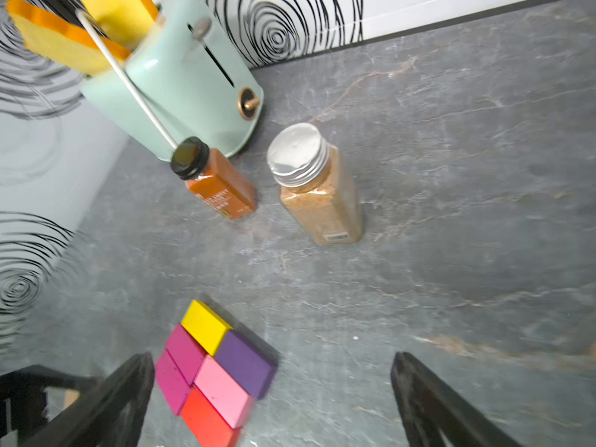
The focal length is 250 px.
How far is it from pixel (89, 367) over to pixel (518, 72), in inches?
about 23.9 inches
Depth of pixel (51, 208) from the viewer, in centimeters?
about 52.0 centimeters
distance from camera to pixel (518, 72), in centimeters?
about 25.6 centimeters
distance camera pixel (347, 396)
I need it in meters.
about 0.206 meters
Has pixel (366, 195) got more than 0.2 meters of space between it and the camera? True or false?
true
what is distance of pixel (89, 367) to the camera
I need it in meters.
about 0.333 meters
